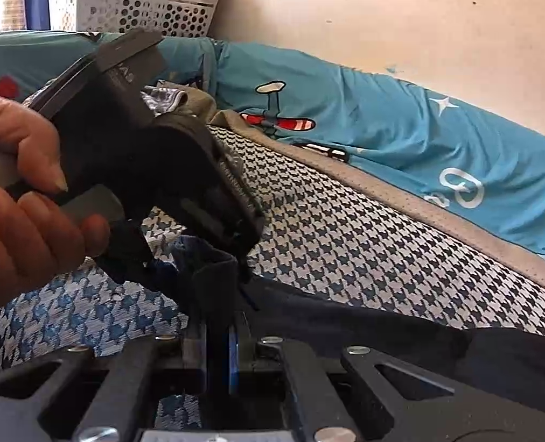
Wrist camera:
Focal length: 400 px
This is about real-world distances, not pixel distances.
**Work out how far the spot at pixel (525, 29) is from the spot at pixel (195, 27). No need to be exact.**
71 cm

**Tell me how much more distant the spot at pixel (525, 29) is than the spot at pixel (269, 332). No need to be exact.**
20 cm

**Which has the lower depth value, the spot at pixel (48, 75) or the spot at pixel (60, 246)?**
the spot at pixel (60, 246)

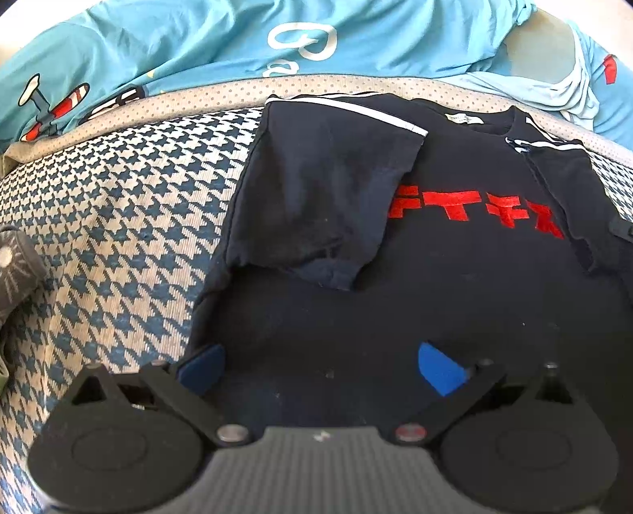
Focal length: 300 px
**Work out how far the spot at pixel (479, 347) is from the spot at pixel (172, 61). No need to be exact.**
37 cm

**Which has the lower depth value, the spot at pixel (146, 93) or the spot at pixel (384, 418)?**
the spot at pixel (384, 418)

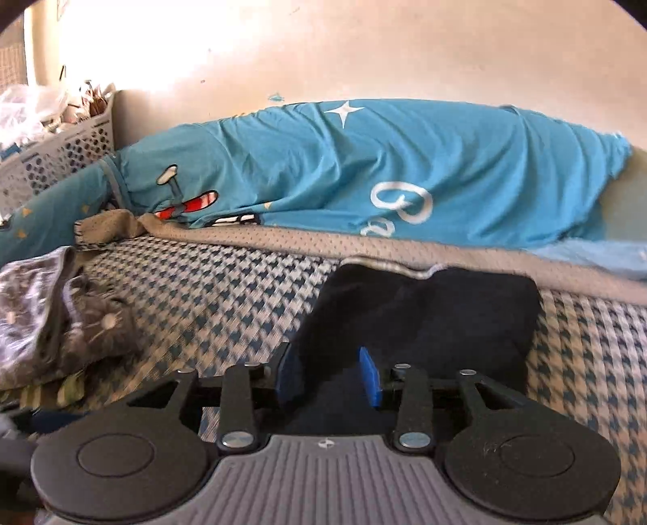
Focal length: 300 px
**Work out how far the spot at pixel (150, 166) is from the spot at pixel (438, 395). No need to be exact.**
58 cm

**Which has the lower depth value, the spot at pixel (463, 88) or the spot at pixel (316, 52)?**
the spot at pixel (463, 88)

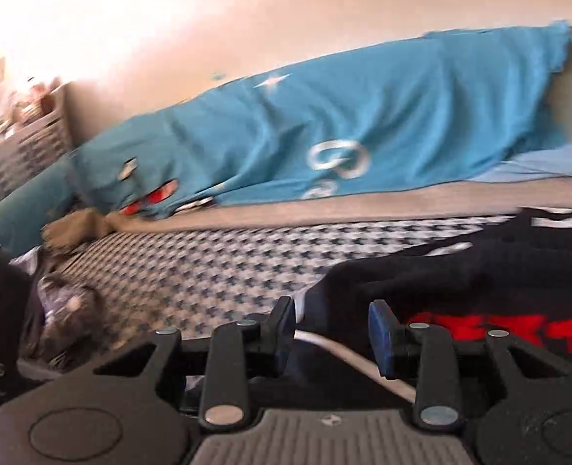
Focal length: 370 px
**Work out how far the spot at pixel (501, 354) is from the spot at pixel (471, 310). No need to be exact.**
18 cm

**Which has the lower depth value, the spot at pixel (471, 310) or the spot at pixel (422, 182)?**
the spot at pixel (471, 310)

